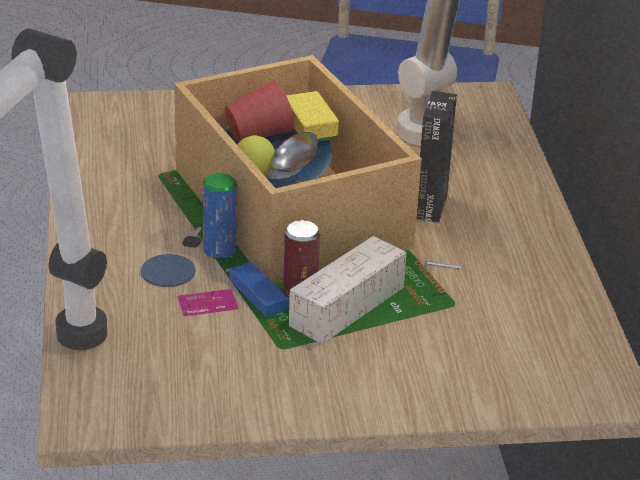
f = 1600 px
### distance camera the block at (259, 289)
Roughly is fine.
Close to 2.5 m.

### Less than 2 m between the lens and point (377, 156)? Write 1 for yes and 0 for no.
0

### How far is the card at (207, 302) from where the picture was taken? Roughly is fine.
The card at (207, 302) sits about 2.5 m away.

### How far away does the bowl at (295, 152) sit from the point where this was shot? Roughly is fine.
I'd estimate 2.6 m.

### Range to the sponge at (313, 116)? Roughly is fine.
Approximately 2.7 m.

